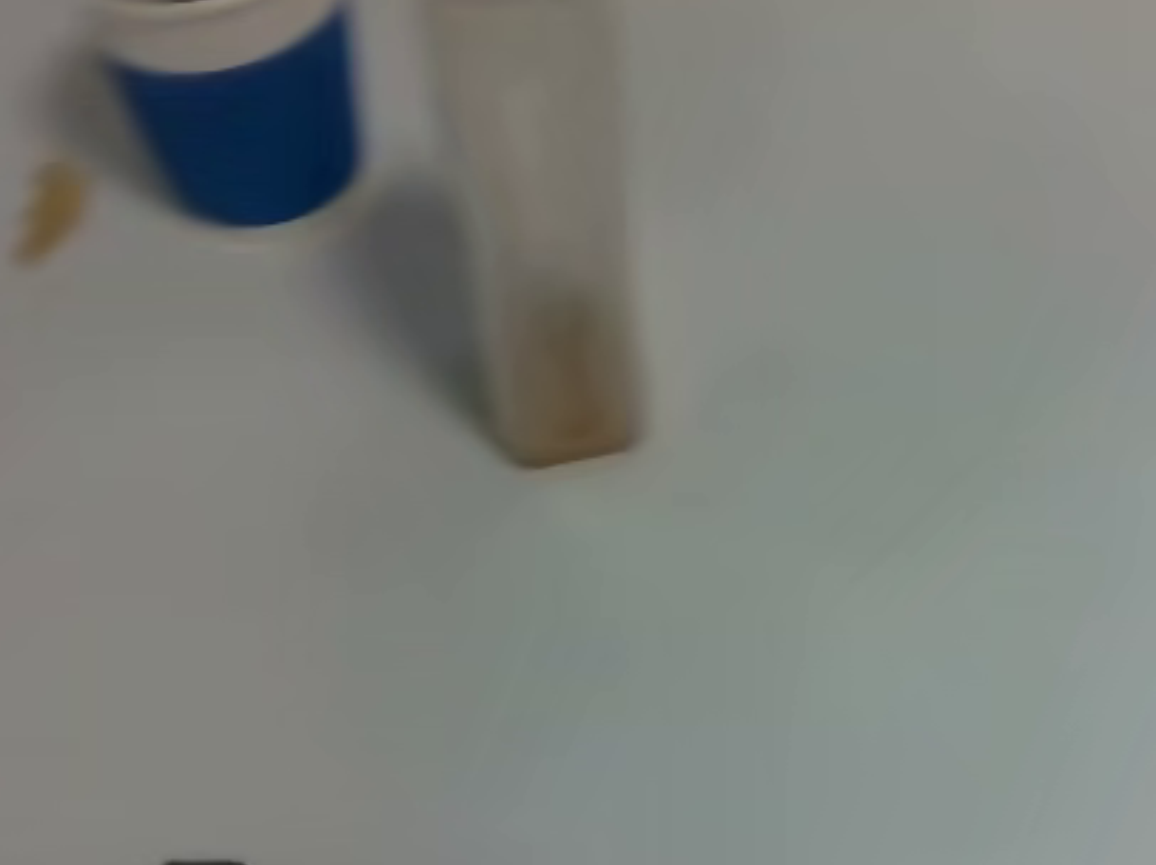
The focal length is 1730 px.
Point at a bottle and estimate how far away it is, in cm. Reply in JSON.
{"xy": [519, 18], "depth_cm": 35.9}
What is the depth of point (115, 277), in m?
0.498
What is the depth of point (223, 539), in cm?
44.1
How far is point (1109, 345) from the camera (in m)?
0.493
